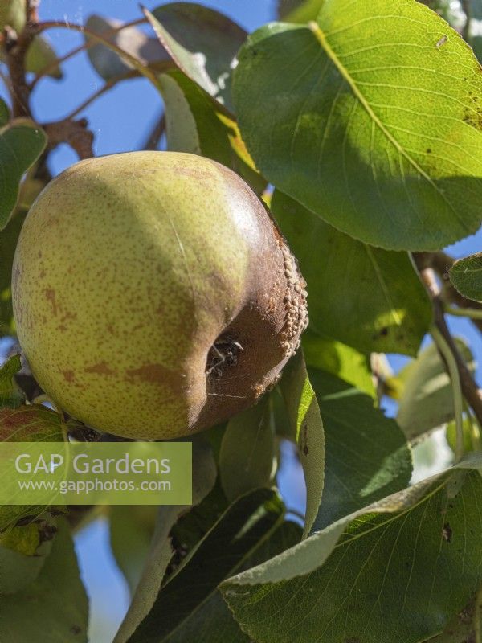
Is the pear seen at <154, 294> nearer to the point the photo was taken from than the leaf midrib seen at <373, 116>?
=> Yes
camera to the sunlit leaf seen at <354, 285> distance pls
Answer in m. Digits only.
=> 0.367
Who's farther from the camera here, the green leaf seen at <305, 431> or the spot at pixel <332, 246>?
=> spot at pixel <332, 246>
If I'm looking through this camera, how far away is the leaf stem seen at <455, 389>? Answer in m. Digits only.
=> 0.356
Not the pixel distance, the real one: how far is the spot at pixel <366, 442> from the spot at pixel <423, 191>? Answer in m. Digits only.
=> 0.067
